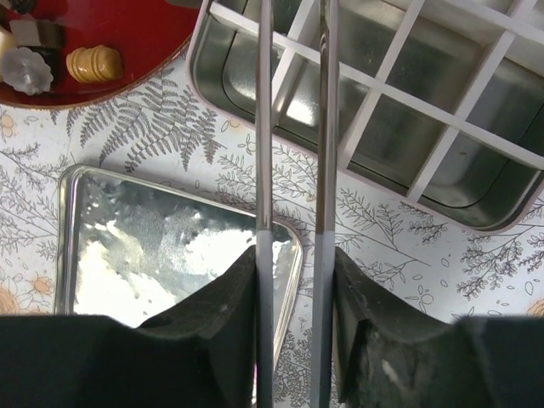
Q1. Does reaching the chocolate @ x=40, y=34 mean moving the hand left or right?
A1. left

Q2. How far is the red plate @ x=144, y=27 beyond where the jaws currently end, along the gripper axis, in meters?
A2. about 0.154 meters

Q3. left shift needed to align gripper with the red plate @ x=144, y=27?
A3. yes

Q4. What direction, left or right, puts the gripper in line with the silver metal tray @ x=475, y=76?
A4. right

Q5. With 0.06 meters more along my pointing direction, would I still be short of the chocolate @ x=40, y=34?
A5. yes

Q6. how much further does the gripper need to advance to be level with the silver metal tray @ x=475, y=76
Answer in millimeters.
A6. about 82 millimeters

